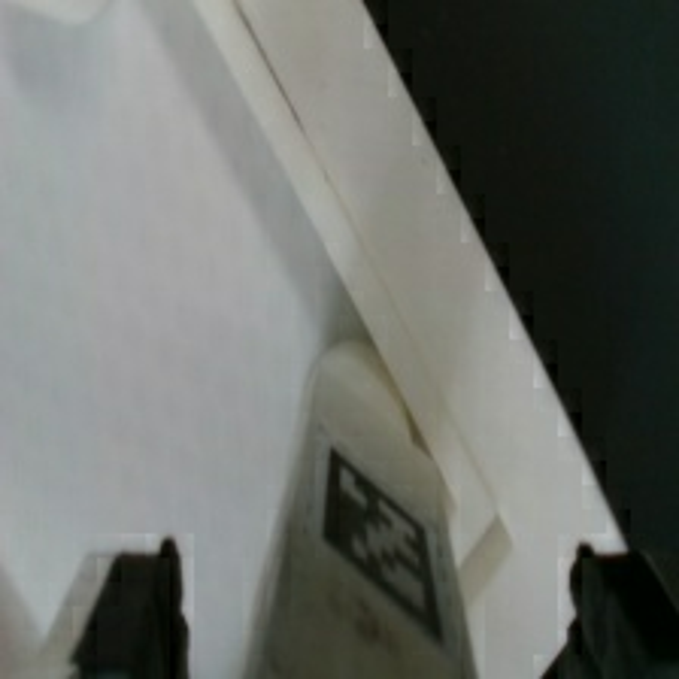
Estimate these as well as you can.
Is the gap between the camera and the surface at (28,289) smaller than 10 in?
Yes
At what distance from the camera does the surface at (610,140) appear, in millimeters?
133 mm
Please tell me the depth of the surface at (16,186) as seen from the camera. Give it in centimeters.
14.3 cm
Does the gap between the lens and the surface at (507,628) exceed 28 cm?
No
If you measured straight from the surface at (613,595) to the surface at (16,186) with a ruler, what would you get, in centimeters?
16.3 cm
